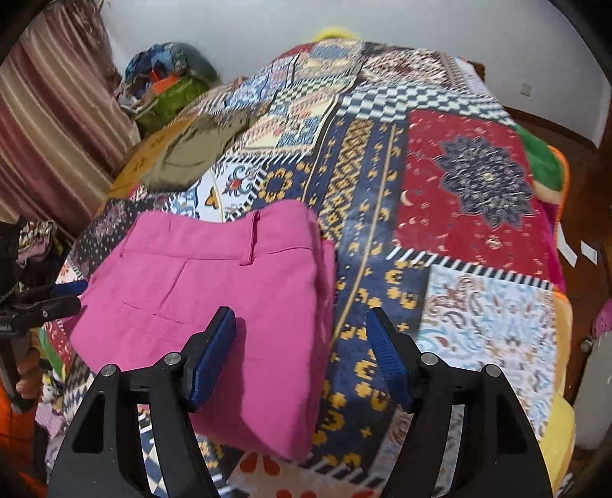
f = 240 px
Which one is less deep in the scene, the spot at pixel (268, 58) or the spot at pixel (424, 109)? The spot at pixel (424, 109)
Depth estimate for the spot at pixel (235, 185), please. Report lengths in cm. 26.6 cm
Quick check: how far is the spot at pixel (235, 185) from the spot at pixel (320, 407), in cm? 24.4 cm
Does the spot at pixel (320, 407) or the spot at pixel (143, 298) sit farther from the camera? The spot at pixel (143, 298)
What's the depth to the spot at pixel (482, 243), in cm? 15.0 cm
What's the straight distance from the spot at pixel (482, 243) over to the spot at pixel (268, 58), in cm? 163.4 cm
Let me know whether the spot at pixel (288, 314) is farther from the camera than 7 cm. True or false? True
